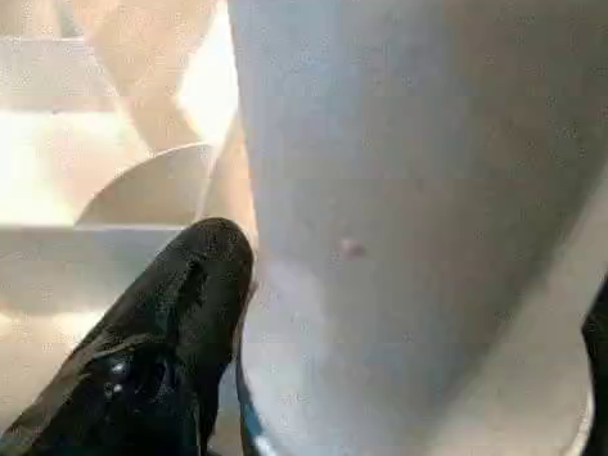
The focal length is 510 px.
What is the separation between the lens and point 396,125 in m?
0.04

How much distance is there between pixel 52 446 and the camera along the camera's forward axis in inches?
2.04

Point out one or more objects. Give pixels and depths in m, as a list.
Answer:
- leg [442, 170]: 0.044 m

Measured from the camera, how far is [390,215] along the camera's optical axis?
4.8 cm

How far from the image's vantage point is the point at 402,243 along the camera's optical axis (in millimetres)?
49

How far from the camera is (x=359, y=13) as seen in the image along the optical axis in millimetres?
38

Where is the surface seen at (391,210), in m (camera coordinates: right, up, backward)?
(0.008, 0.002, -0.047)

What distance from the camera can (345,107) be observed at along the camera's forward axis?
4.3cm

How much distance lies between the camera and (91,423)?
5.5cm

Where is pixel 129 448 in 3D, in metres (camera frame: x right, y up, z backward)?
(-0.020, -0.025, -0.059)

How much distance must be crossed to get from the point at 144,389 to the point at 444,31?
51 millimetres

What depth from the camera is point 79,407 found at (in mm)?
55
